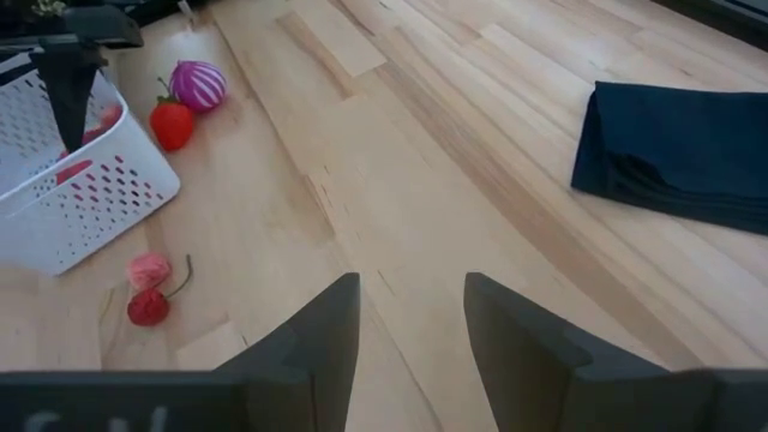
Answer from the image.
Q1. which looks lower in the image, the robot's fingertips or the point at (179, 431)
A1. the point at (179, 431)

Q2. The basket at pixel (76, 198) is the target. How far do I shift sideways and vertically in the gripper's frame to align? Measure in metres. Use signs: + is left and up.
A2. (+0.228, -0.028)

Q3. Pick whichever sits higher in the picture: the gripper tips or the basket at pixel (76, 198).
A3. the basket at pixel (76, 198)

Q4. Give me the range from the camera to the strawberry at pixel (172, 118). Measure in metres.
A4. 0.367

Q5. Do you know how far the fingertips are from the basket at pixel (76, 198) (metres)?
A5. 0.283

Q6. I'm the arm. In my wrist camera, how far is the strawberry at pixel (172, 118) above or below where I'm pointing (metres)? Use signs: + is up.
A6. +0.015

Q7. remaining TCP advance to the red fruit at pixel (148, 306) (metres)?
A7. 0.137

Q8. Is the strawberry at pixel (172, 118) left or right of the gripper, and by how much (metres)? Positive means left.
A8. +0.209

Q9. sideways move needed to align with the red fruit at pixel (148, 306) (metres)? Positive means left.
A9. +0.175

